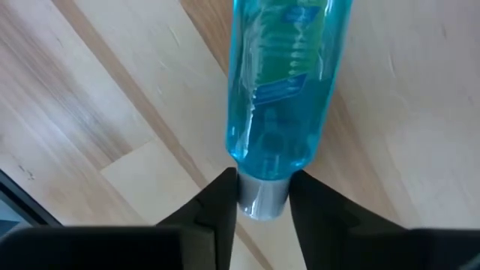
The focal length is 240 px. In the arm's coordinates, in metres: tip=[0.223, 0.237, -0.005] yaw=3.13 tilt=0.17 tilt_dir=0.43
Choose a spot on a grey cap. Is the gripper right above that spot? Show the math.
Grey cap: at (264, 193)
Where the gripper would land: (264, 177)
Gap right in the picture ~ 0.001 m
Gap up in the picture ~ 0.005 m (measured parallel to the ground, though from here the point appears below the landing spot)
Picture right, in the arm's axes = (cos(yaw), sin(yaw)) = (cos(3.13), sin(3.13)) = (-1.000, 0.012)
Picture up, in the arm's axes = (-sin(yaw), cos(yaw)) = (-0.012, -1.000)
Move = gap right * picture right + gap up * picture up = 0.001 * (-1.000, 0.012) + 0.005 * (-0.012, -1.000) = (-0.001, -0.005) m
New position = tip + move = (0.223, 0.237) + (-0.001, -0.005) = (0.222, 0.232) m
Distance to move = sqrt((-0.001)**2 + (-0.005)**2) = 0.005 m
Lined up (within 0.02 m)? 0.005 < 0.02, so yes
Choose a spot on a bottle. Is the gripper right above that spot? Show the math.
Bottle: at (287, 31)
Where the gripper would land: (264, 177)
Gap right in the picture ~ 0.005 m
Gap up in the picture ~ 0.061 m
Picture right, in the arm's axes = (cos(yaw), sin(yaw)) = (cos(3.13), sin(3.13)) = (-1.000, 0.012)
Picture up, in the arm's axes = (-sin(yaw), cos(yaw)) = (-0.012, -1.000)
Move = gap right * picture right + gap up * picture up = 0.005 * (-1.000, 0.012) + 0.061 * (-0.012, -1.000) = (-0.006, -0.061) m
New position = tip + move = (0.223, 0.237) + (-0.006, -0.061) = (0.217, 0.176) m
Distance to move = sqrt((-0.006)**2 + (-0.061)**2) = 0.061 m
Lined up (within 0.02 m)? 0.061 >= 0.02, so no
